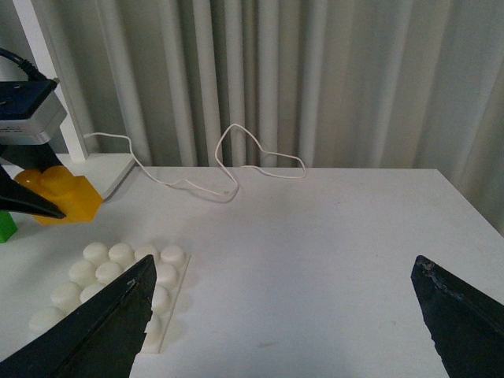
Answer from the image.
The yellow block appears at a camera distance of 27.0 cm.
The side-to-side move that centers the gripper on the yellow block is 16.4 cm to the left.
